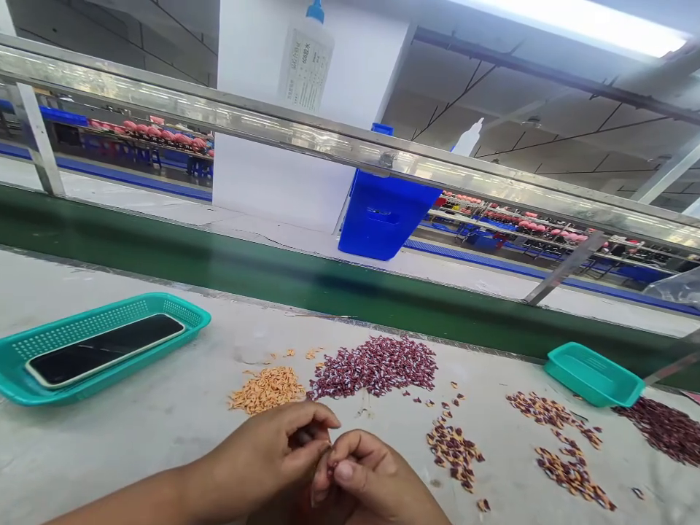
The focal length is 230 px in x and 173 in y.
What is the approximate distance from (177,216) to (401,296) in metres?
1.001

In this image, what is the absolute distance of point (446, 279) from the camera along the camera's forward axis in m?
1.030

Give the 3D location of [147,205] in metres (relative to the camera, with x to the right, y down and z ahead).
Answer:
(-0.872, -0.328, 0.997)

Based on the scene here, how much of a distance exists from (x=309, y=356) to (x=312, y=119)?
0.539m

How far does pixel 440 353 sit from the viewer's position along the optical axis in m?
0.543

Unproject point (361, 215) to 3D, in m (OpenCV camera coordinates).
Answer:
(0.049, -0.259, 0.961)

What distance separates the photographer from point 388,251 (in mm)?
1082

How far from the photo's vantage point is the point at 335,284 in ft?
2.751

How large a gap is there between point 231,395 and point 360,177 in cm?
88.5

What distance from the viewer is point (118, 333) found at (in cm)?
75.5

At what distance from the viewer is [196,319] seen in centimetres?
42.3

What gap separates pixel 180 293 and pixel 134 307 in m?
0.111

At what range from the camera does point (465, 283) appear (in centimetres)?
104.8

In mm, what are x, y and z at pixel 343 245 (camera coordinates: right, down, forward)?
(-26, -101, 1046)

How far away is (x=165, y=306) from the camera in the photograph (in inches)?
17.76

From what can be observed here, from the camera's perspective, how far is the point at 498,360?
0.580 m

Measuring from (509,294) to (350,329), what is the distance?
36.12 inches
